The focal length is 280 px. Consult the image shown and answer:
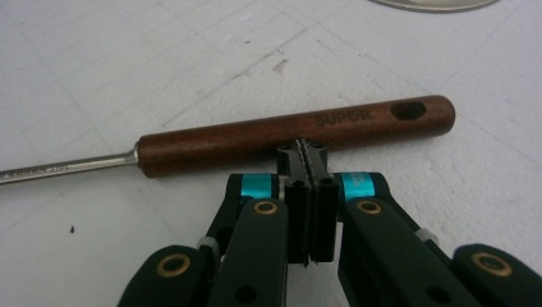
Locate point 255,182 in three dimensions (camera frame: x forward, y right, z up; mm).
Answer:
(81, -5, -9)

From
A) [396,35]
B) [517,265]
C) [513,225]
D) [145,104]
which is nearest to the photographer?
[517,265]

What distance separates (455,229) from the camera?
103mm

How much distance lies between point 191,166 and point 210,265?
0.179 ft

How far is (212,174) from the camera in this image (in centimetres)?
11.4

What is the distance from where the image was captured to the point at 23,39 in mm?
151

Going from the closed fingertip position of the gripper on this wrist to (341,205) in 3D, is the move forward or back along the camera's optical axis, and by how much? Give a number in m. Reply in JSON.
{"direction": "back", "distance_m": 0.037}

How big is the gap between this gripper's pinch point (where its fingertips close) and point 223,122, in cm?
3.9

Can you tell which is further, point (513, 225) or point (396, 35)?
point (396, 35)

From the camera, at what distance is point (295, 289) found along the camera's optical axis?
0.094 m

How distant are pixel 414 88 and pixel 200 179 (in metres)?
0.110

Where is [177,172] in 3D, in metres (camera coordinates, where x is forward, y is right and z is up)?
(0.109, -0.037, -0.007)

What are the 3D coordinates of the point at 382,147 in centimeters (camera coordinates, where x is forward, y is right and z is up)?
(12.0, 4.8, 0.2)

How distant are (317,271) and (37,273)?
3.78 inches

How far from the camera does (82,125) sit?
0.125 m

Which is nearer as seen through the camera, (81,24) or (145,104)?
(145,104)

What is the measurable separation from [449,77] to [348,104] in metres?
0.056

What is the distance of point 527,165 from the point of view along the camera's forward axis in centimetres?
11.5

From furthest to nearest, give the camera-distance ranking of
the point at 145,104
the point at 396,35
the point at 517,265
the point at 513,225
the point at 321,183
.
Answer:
the point at 396,35
the point at 145,104
the point at 513,225
the point at 321,183
the point at 517,265

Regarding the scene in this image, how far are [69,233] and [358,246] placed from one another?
4.05 inches

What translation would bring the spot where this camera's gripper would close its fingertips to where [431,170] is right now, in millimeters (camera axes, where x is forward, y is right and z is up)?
(2, 57, -1)

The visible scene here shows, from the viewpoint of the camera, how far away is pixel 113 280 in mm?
95

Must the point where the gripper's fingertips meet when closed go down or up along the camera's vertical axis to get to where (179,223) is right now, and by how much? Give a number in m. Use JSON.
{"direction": "down", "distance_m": 0.020}

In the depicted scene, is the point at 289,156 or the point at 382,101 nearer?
the point at 289,156

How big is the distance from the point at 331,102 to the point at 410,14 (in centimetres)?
8.5

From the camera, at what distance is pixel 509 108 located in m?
0.130

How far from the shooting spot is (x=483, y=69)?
0.464ft
